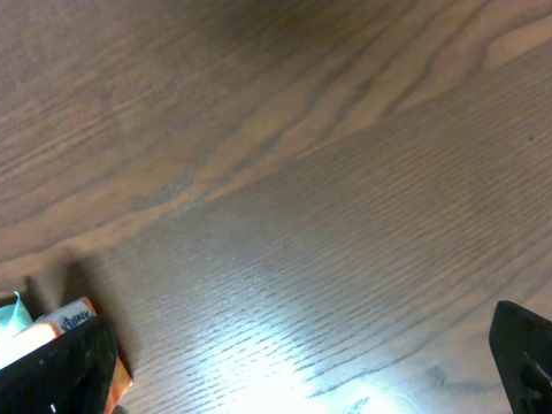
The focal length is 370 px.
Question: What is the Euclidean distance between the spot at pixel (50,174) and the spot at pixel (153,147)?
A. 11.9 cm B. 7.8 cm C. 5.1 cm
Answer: B.

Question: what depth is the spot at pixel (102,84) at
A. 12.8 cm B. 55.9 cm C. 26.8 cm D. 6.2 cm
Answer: C.

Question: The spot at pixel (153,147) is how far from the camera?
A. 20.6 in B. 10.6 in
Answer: B.

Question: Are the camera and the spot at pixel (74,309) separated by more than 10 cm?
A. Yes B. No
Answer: A.

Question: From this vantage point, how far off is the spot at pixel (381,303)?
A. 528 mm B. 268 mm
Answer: B.

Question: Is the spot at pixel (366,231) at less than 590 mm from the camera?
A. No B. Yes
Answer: B.

